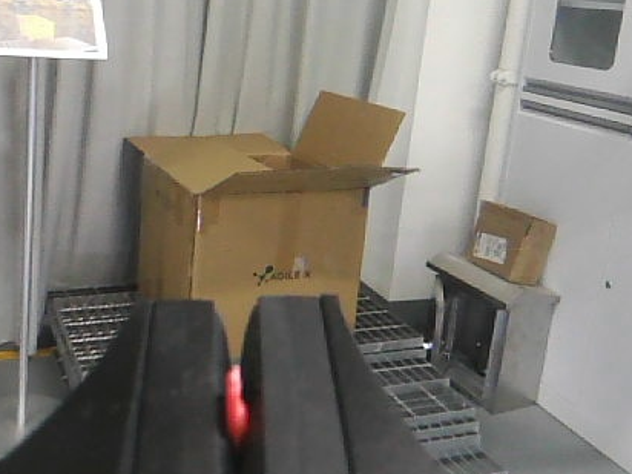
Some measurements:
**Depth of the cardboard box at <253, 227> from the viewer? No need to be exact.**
6 feet from the camera.

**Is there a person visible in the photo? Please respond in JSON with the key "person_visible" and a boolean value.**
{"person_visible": false}

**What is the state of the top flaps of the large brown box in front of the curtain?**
The top flaps of the large box are open.

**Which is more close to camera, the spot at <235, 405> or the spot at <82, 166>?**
That's the spot at <235, 405>.

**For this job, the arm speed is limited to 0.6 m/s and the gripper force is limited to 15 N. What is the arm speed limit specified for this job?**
The arm speed limit is 0.6 m/s.

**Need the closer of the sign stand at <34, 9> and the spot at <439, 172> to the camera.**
The sign stand at <34, 9> is closest.

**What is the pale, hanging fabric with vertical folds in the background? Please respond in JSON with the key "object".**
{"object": "curtain"}

